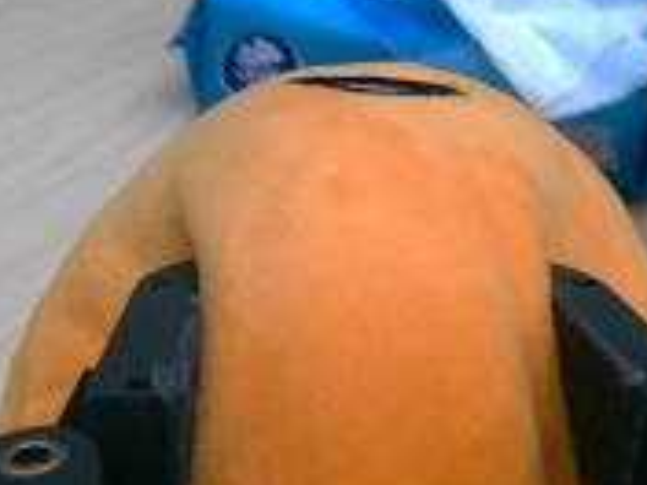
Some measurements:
Estimate depth: the spot at pixel x=601, y=376.
[A] 157 millimetres
[B] 78 millimetres
Answer: B
Estimate depth: the spot at pixel x=545, y=420.
[A] 50 millimetres
[B] 84 millimetres
Answer: B
Estimate depth: the spot at pixel x=365, y=417.
[A] 76 millimetres
[B] 146 millimetres
[C] 39 millimetres
Answer: A
Estimate depth: the spot at pixel x=141, y=339.
[A] 47 millimetres
[B] 77 millimetres
[C] 18 millimetres
[D] 29 millimetres
Answer: B
Estimate depth: the spot at pixel x=608, y=53.
[A] 429 millimetres
[B] 294 millimetres
Answer: B
Estimate depth: the spot at pixel x=340, y=34.
[A] 540 millimetres
[B] 315 millimetres
Answer: B
is the camera less than 40 millimetres away from the spot at pixel x=340, y=387
[A] No
[B] Yes
Answer: A
I want to know how far the spot at pixel x=545, y=420 is from the spot at pixel x=141, y=339.
[A] 43 millimetres
[B] 30 millimetres
Answer: A
